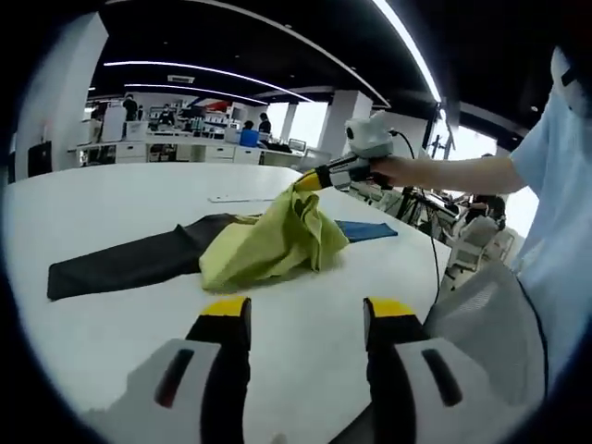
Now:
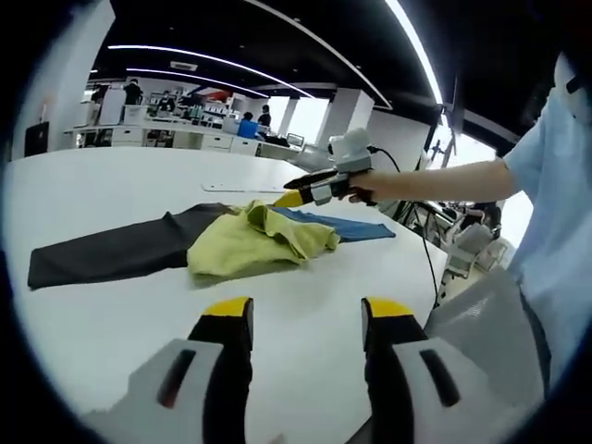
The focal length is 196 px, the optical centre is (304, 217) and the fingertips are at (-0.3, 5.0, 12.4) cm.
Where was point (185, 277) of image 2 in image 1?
[198, 282]
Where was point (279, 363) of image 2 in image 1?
[280, 365]
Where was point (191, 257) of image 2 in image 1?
[203, 264]
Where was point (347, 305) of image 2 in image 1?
[352, 308]
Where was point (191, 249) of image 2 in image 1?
[202, 256]
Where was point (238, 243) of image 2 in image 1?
[246, 249]
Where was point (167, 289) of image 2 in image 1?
[180, 294]
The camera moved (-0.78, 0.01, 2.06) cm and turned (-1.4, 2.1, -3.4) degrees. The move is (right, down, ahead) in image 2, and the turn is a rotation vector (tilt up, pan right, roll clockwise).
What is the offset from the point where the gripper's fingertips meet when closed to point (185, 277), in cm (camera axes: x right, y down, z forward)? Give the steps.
Match in image 1: (198, 282)
Lens distortion: too large to triangulate
Estimated depth ≈ 21.9 cm
Right of the camera ≈ -16.1 cm
Down from the camera ≈ 8.0 cm
Offset = (right, down, depth) - fingertips = (-16.1, 8.0, 21.9) - (-0.3, 5.0, 12.4) = (-15.8, 3.0, 9.5) cm
Between the fingers? no
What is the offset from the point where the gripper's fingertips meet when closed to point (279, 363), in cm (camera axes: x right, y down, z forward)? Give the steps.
Match in image 1: (280, 365)
Lens distortion: too large to triangulate
Estimated depth ≈ 15.9 cm
Right of the camera ≈ -2.6 cm
Down from the camera ≈ 15.1 cm
Offset = (right, down, depth) - fingertips = (-2.6, 15.1, 15.9) - (-0.3, 5.0, 12.4) = (-2.3, 10.1, 3.5) cm
Between the fingers? no
